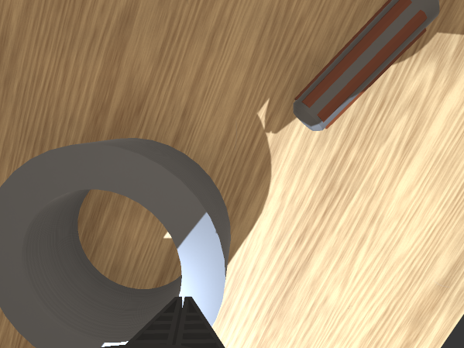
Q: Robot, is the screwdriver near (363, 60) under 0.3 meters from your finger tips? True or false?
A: True
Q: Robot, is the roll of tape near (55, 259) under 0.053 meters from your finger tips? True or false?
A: False
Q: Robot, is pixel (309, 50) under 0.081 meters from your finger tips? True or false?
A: False
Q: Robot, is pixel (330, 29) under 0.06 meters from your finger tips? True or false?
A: False
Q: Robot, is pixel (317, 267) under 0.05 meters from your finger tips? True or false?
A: False
